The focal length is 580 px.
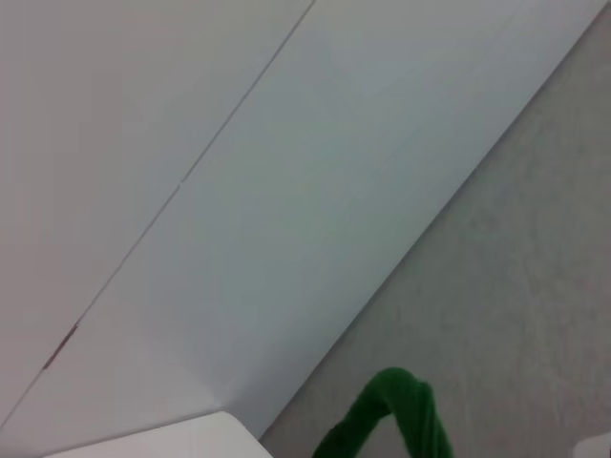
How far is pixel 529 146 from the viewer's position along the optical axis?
108.7 cm

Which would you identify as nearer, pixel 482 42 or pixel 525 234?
pixel 482 42

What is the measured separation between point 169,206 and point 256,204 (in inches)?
4.61

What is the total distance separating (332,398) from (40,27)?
978mm

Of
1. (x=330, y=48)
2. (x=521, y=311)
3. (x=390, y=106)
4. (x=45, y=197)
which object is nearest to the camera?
(x=45, y=197)

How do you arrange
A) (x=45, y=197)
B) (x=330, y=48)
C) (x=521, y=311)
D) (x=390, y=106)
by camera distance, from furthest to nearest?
(x=521, y=311), (x=390, y=106), (x=330, y=48), (x=45, y=197)

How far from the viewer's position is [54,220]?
1.238 ft

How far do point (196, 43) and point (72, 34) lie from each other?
8.6 cm

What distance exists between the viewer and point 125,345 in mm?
532

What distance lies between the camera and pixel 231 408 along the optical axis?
87.7 centimetres

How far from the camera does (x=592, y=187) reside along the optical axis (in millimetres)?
1054

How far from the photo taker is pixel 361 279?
3.236 feet

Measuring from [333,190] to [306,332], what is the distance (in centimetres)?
34.4

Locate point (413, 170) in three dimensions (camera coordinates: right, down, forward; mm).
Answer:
(166, -89, 842)

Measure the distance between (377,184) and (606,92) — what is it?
22.33 inches

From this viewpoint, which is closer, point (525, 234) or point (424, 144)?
point (424, 144)

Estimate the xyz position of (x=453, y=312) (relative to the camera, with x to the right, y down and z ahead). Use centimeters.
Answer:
(29.2, 15.3, 110.3)

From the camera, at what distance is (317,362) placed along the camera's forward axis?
110.4 cm

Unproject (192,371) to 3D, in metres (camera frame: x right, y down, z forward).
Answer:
(-0.125, 0.164, 0.681)

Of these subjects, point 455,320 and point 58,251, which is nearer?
point 58,251

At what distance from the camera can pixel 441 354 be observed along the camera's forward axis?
3.621 ft

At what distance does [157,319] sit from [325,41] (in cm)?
29.1

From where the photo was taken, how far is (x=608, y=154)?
3.438 ft
